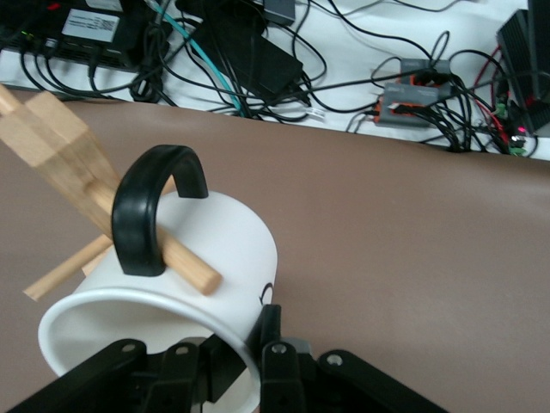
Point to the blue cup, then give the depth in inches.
Not visible
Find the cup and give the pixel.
(216, 249)
